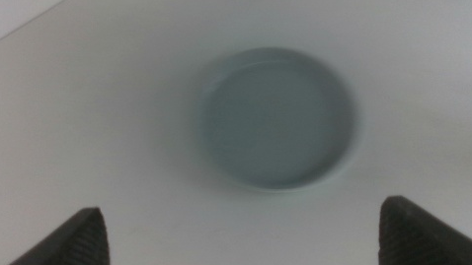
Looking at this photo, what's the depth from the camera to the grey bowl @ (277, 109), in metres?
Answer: 0.532 m
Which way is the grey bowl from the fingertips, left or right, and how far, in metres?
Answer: right 0.050 m
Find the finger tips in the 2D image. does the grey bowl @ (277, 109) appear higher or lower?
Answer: higher
